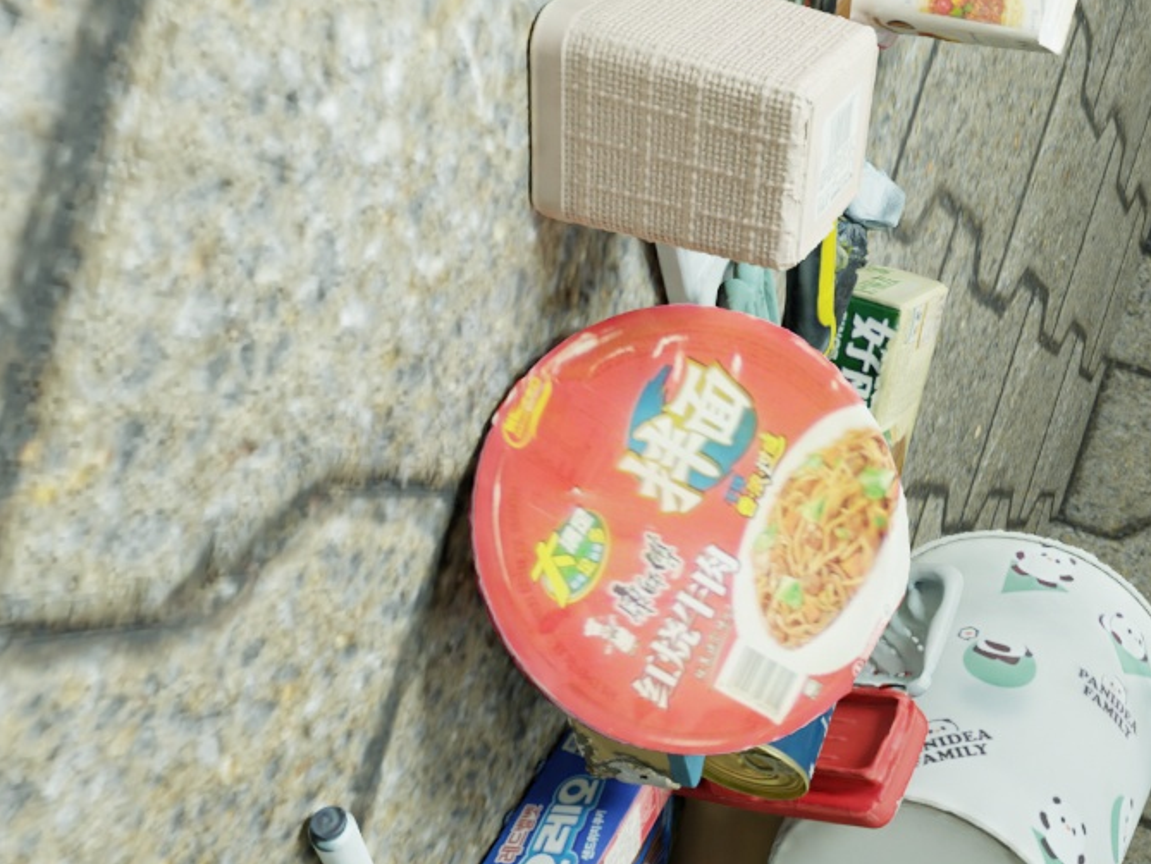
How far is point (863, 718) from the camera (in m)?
0.897
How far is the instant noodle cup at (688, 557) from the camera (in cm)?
69.2
